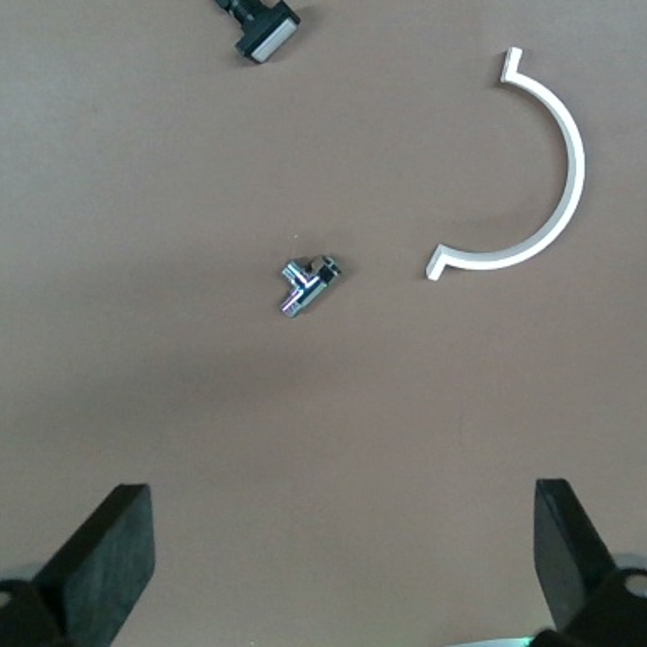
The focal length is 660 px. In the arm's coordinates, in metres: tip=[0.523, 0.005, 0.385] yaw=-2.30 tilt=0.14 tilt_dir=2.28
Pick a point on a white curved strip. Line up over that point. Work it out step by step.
White curved strip: pixel (470, 260)
Spot straight below the gripper: (383, 220)
Error right in the image ≈ 0.071 m
Error up in the image ≈ -0.032 m
Image right, in the arm's axes = (cos(yaw), sin(yaw)) = (cos(-2.30), sin(-2.30)) = (-0.666, -0.746)
Image up, in the arm's axes = (-sin(yaw), cos(yaw)) = (0.746, -0.666)
Move = error right × image right + error up × image up = 0.071 × (-0.666, -0.746) + (-0.032) × (0.746, -0.666) = (-0.071, -0.032) m
Target = tip + move = (0.523, 0.005) + (-0.071, -0.032) = (0.452, -0.027) m
Length of the move = √((-0.071)² + (-0.032)²) = 0.078 m
Lined up before moving (within 0.02 m)? 0.078 ≥ 0.02, so no
